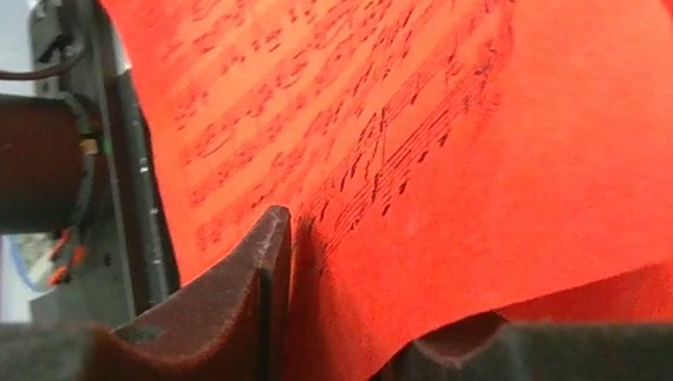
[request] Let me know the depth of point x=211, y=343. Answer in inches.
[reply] 2.7
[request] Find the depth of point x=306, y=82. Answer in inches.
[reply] 7.3
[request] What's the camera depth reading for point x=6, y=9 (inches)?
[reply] 14.7
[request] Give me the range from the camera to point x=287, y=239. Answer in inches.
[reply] 5.4
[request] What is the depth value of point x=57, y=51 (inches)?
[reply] 11.8
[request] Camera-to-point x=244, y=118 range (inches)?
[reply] 7.8
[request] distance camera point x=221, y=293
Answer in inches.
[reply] 3.6
